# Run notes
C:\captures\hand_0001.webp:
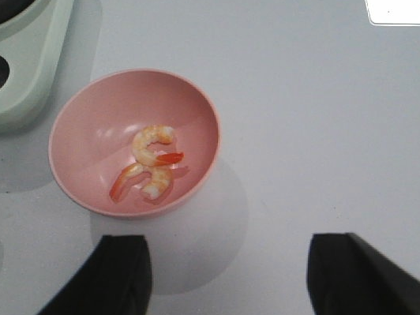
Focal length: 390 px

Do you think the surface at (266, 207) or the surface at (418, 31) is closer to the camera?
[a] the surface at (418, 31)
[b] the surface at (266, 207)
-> b
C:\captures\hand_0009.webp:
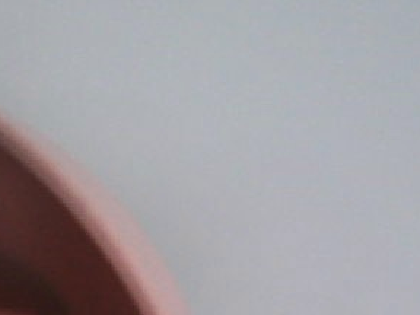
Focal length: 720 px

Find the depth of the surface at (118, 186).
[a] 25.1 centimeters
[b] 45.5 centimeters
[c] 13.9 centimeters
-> a
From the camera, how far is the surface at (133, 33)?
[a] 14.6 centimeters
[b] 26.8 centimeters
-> b
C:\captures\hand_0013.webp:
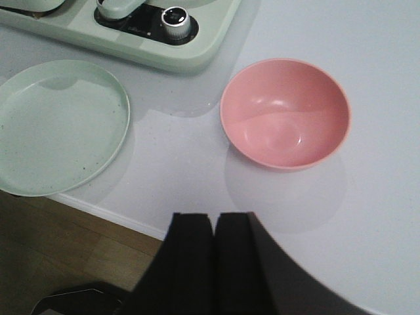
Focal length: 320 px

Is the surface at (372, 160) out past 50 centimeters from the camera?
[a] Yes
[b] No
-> b
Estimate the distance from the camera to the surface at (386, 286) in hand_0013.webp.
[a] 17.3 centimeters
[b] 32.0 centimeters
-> b
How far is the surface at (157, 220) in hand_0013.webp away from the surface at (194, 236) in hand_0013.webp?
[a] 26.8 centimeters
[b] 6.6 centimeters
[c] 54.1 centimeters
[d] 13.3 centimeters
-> a
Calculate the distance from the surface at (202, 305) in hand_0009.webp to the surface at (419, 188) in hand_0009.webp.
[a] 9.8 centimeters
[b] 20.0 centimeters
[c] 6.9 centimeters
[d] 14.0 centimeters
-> a
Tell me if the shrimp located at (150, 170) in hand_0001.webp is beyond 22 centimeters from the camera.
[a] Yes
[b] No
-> a
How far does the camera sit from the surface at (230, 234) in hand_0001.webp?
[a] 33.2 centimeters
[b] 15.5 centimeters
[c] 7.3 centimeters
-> a
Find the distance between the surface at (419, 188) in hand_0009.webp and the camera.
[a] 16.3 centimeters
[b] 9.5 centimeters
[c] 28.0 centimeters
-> c
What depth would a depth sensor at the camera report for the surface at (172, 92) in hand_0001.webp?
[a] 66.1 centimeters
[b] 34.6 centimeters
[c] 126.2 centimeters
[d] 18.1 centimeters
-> b
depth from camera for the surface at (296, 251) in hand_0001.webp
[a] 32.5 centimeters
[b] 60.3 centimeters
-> a
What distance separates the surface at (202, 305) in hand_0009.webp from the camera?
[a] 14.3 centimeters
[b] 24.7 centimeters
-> b
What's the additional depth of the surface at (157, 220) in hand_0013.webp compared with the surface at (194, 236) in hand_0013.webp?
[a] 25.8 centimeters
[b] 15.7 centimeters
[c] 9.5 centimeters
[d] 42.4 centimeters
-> a
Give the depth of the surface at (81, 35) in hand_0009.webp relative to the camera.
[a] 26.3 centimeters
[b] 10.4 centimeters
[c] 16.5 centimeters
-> a
